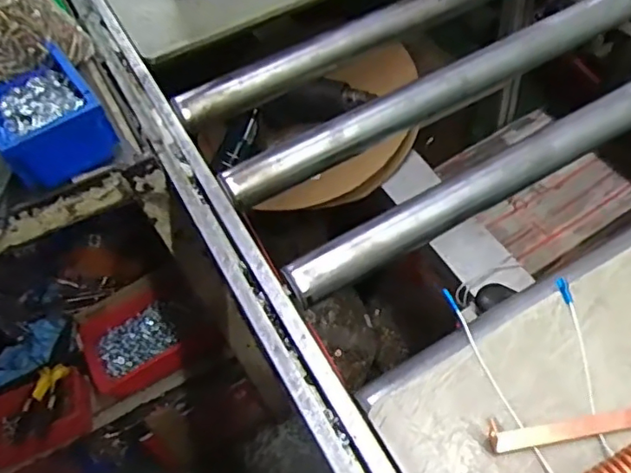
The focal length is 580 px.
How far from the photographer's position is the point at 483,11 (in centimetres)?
142.6

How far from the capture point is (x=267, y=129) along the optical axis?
981 mm

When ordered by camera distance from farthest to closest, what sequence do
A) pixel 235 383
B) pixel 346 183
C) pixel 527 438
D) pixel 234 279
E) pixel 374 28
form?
pixel 235 383 > pixel 346 183 > pixel 374 28 > pixel 234 279 > pixel 527 438

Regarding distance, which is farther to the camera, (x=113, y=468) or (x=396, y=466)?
(x=113, y=468)

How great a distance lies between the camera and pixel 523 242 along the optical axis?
1039 millimetres

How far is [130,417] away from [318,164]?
53.8cm

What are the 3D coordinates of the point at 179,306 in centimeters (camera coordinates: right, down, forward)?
(-21.5, 11.2, 93.9)

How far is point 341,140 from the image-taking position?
2.229ft

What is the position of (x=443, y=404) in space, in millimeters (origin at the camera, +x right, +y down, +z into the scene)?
(102, 134, 448)

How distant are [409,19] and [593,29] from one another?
24.7 cm

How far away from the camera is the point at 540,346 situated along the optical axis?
1.537ft

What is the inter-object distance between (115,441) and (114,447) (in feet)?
0.067

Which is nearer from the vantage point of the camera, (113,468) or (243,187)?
(243,187)

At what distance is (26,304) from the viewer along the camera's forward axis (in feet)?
3.015

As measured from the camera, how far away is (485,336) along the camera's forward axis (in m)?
0.482

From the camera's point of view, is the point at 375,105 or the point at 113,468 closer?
the point at 375,105

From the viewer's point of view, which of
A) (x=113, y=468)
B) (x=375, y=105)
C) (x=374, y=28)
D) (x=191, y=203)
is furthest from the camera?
(x=113, y=468)

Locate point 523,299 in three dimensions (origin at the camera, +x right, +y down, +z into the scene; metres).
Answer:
(0.187, 0.056, 0.507)

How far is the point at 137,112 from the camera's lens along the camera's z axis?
715mm

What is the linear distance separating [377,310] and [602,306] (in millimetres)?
743

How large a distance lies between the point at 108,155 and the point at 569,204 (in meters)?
0.834

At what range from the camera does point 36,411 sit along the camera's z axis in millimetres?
824

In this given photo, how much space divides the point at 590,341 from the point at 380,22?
52.6 cm
